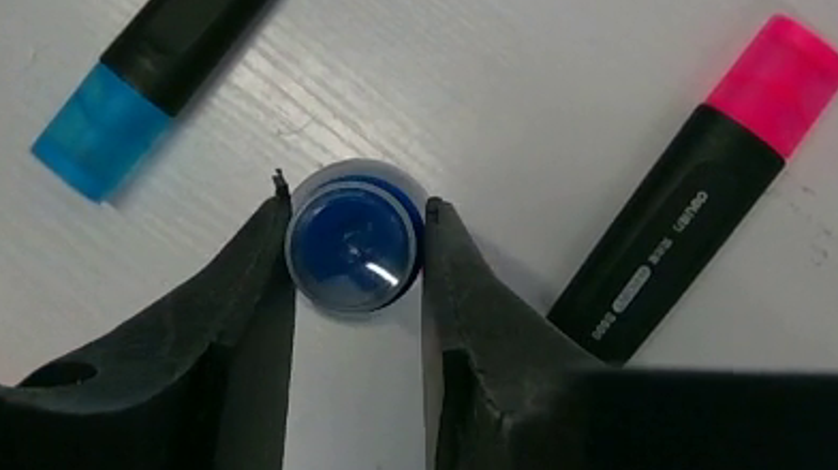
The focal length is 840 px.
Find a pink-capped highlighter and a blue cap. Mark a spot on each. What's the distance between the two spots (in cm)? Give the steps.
Pink-capped highlighter: pixel (742, 135), depth ~ 21.9 cm
Blue cap: pixel (105, 129), depth ~ 22.9 cm
Gap in the image plane ~ 17.0 cm
Depth gap = 22.9 - 21.9 = 1.0 cm
Distance = sqrt(gap in the image plane**2 + depth gap**2) = sqrt(17.0**2 + 1.0**2) = 17.0 cm
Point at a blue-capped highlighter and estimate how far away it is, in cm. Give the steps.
Position in the image: (163, 56)
Edge pixels: (146, 7), (216, 63)
Span in pixels = sqrt((216 - 146)**2 + (63 - 7)**2) = 90 px
True span ~ 2.5 cm
Depth = focal length * true span / span in pixels = 840 * 2.5 / 90 = 23.3 cm
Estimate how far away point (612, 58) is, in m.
0.24
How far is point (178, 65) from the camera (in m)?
0.23
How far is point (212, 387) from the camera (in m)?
0.08
